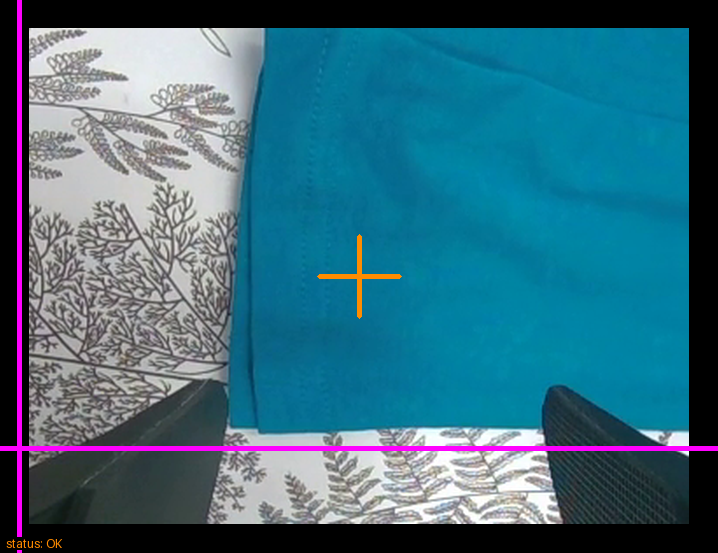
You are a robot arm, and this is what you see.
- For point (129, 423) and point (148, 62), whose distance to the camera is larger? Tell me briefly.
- Probably point (148, 62).
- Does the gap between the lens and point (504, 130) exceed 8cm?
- yes
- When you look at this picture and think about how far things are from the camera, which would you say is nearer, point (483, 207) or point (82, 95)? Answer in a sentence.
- It's point (82, 95).
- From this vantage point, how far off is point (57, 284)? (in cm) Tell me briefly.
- 18.3cm, roughly.
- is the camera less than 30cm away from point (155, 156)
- yes
